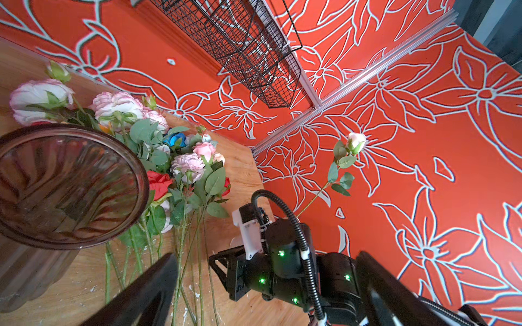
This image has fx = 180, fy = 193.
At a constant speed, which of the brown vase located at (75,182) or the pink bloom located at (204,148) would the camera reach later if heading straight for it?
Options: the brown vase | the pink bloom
the pink bloom
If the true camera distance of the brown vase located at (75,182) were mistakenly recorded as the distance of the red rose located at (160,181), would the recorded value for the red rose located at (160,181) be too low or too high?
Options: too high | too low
too low
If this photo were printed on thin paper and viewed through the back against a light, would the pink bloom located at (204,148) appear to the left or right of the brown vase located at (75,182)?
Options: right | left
left
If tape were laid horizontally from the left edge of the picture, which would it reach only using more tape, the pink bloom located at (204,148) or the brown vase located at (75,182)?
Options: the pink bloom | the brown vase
the pink bloom
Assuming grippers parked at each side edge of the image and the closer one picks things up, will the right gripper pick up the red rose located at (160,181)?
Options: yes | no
no
